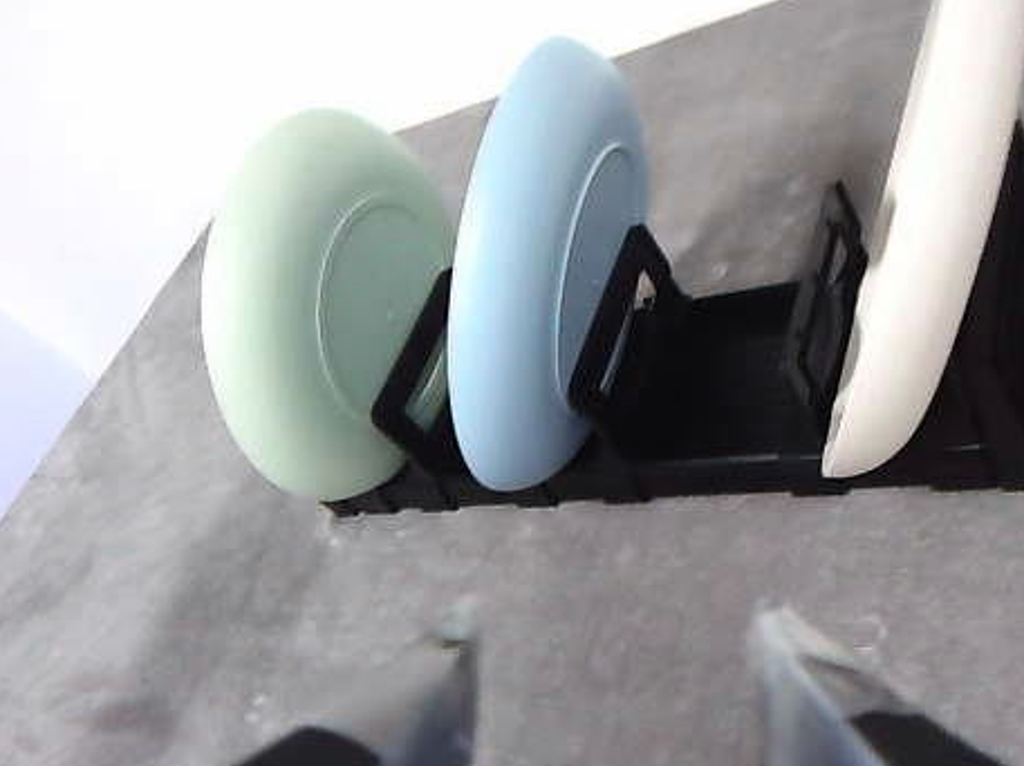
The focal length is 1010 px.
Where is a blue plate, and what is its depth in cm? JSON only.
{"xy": [554, 200], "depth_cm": 36.8}
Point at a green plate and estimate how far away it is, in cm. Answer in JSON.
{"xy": [330, 234], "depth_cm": 47.3}
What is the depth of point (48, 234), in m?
1.194
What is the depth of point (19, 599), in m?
0.748
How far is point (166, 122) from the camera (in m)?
0.990
